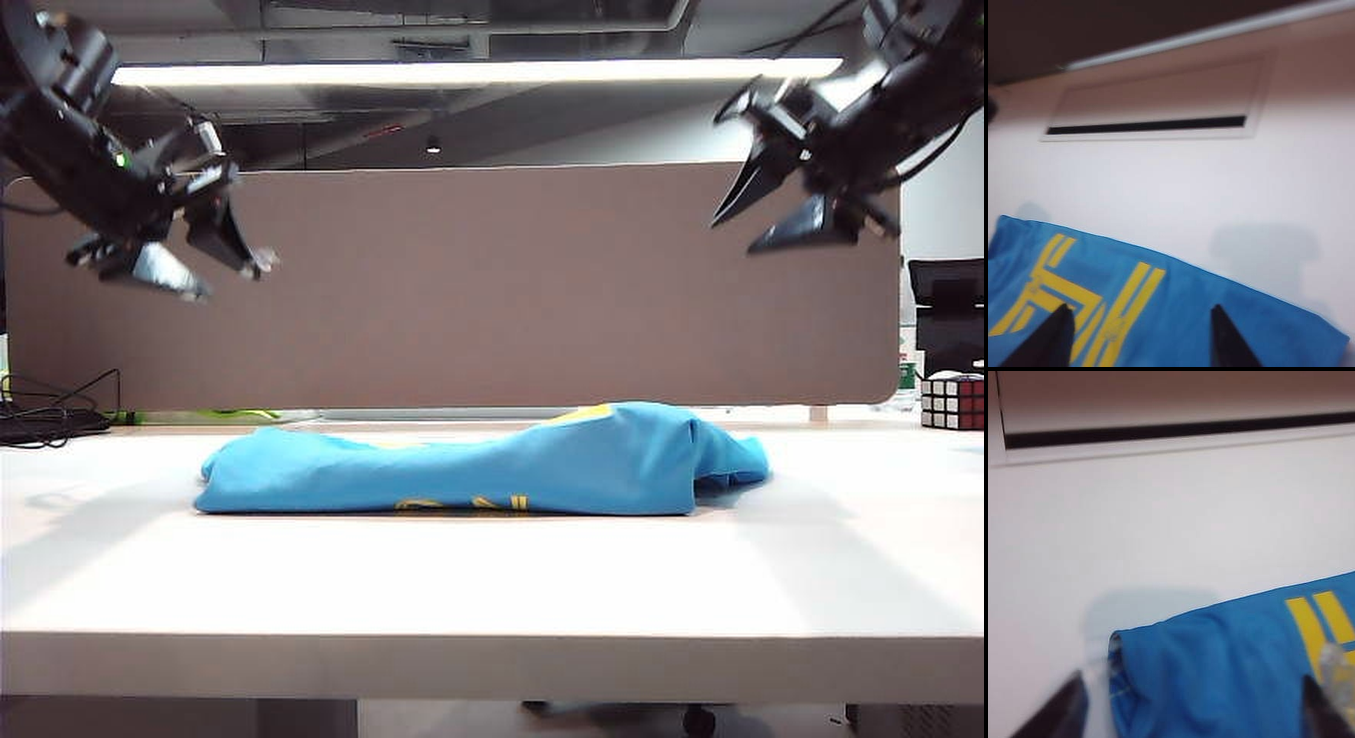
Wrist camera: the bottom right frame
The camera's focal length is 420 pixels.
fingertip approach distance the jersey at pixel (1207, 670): 11 cm.
